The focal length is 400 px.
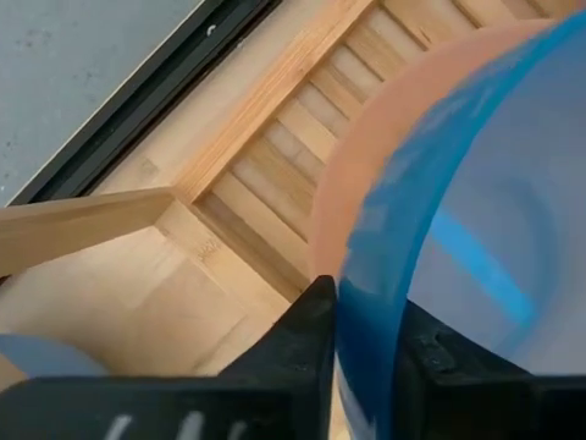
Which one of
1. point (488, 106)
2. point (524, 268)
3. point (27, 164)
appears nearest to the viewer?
point (488, 106)

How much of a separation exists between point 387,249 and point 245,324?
16.6 cm

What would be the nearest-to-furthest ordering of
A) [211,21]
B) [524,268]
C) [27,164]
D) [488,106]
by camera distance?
[488,106], [524,268], [211,21], [27,164]

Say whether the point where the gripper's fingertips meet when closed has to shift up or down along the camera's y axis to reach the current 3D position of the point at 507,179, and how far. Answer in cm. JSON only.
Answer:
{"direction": "up", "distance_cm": 3.5}

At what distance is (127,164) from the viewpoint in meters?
0.219

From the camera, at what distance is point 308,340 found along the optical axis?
66 millimetres

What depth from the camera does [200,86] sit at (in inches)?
7.98

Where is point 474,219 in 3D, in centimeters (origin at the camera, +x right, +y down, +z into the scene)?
(6.9, 0.0, 14.7)

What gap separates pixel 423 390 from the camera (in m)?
0.060

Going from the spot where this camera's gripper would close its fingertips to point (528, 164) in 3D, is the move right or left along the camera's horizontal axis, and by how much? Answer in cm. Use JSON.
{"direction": "right", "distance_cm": 6.7}

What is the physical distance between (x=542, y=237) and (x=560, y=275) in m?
0.018

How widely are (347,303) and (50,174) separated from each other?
186 millimetres

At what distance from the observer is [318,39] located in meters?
0.197

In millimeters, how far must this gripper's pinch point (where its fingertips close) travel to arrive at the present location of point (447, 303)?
58

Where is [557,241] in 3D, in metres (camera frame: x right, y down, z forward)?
(0.105, 0.009, 0.150)

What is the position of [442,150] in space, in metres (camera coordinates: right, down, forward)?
(0.030, -0.014, 0.077)

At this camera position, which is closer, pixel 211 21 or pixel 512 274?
pixel 512 274

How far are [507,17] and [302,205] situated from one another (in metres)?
0.141

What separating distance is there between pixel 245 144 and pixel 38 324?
164 millimetres

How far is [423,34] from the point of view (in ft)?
0.633

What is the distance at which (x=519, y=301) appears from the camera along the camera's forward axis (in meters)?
0.154

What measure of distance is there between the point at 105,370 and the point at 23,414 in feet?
0.726

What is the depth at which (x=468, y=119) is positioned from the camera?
0.074 meters

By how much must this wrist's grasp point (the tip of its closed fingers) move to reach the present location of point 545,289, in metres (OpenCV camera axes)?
(0.086, 0.008, 0.045)

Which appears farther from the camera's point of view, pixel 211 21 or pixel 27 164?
pixel 27 164

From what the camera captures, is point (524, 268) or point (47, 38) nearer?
point (524, 268)

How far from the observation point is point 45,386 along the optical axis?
0.035 metres
